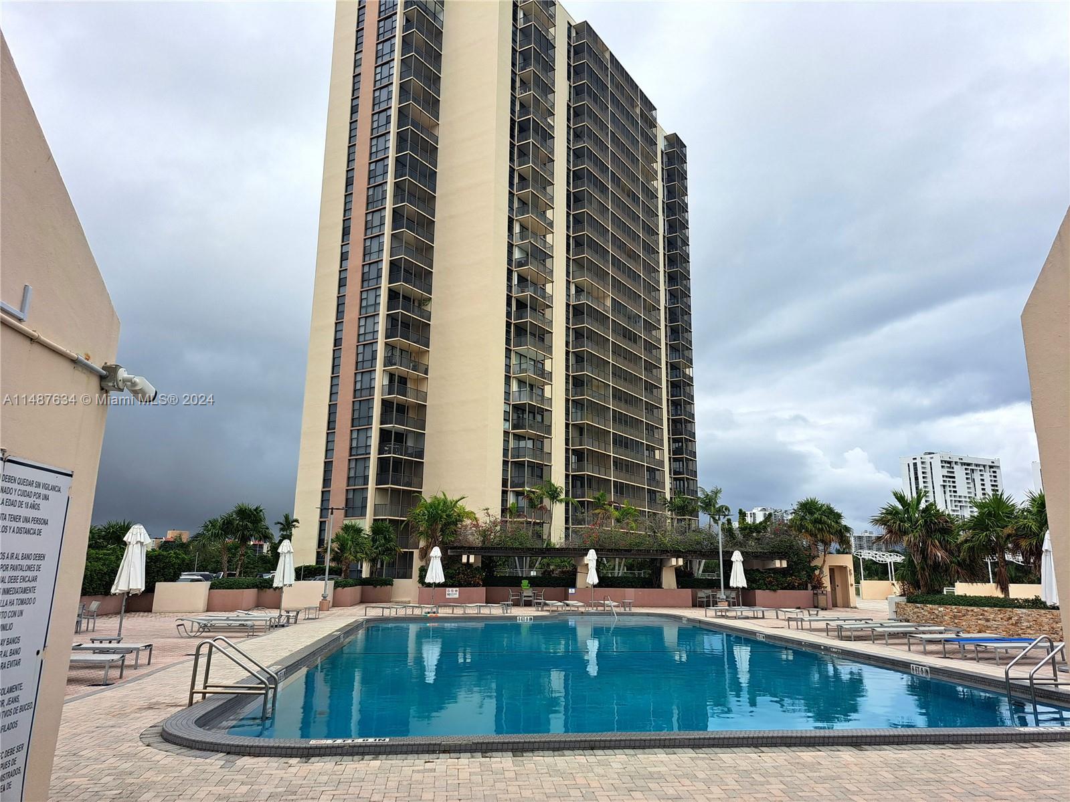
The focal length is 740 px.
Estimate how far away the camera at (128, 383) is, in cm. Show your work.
Endpoints: (100, 378), (157, 394)
Real span ≈ 24.6 cm
Span in pixels = sqrt((157 - 100)^2 + (394 - 378)^2) = 59 px
Distance from the camera = focal length * real span / span in pixels = 740 * 24.6 / 59 = 308.5 cm
